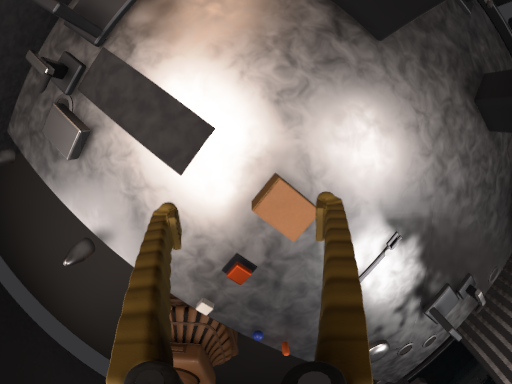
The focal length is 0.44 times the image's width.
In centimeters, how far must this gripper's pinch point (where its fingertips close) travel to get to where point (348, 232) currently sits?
11.6

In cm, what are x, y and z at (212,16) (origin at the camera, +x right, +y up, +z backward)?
(-10.7, 43.3, -43.2)

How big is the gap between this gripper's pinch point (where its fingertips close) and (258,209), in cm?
23.1

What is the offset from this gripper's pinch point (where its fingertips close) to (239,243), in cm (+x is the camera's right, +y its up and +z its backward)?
(-3.3, -10.7, -33.1)

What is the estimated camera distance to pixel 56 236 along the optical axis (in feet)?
4.66

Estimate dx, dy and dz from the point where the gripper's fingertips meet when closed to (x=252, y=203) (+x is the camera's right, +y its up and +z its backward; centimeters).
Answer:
(0.1, -0.2, -27.5)

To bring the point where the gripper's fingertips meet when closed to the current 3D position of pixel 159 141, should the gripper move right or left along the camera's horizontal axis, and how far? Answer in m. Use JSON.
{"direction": "left", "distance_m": 0.221}

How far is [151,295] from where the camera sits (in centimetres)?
8.9

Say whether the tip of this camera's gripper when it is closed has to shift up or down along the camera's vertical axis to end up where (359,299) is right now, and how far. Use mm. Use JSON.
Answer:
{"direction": "down", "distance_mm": 20}

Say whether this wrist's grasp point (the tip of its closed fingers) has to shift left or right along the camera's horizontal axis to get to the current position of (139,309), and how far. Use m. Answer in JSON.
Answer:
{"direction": "left", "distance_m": 0.041}

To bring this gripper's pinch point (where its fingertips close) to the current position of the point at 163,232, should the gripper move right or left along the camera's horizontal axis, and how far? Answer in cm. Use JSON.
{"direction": "left", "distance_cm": 6.3}

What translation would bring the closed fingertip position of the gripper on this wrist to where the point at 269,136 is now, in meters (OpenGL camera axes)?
(0.040, 0.151, -0.273)

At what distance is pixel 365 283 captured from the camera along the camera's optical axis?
0.61 meters

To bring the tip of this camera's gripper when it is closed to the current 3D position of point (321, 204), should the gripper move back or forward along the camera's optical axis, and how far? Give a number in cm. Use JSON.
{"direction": "back", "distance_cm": 3.4}

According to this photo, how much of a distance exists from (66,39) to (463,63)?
4.309 ft

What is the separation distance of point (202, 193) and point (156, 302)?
1.493ft

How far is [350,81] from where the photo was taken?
0.48 m

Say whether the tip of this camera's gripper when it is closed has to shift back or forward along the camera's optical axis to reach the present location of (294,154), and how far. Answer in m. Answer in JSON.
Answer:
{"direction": "forward", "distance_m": 0.284}

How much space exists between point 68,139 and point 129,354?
622 millimetres

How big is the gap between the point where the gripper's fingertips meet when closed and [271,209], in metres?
0.23
